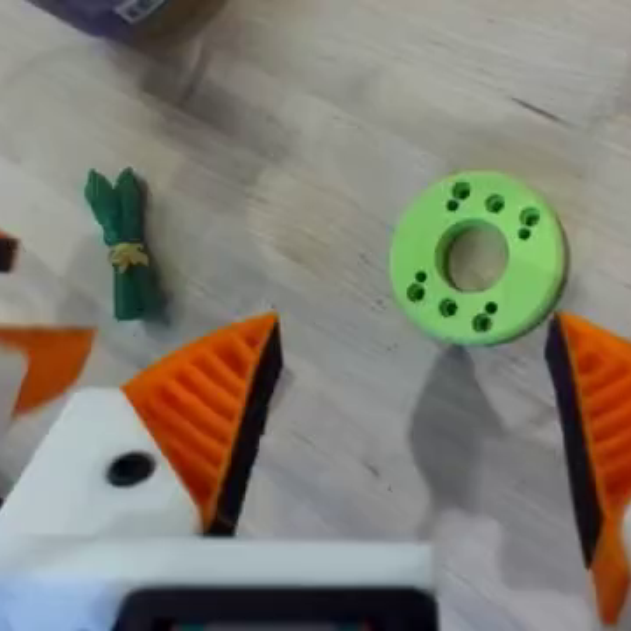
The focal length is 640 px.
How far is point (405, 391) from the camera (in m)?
0.35
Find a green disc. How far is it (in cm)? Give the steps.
Position in the image: (477, 198)
Endpoints: (391, 258), (565, 258)
Apparent span = 565 − 391 = 174 px
Physical span ≈ 8.8 cm
Distance from the camera = focal length × physical span ÷ apparent span = 640 × 8.8 ÷ 174 = 32.4 cm
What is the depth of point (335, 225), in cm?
37.2
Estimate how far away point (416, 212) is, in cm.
33.5
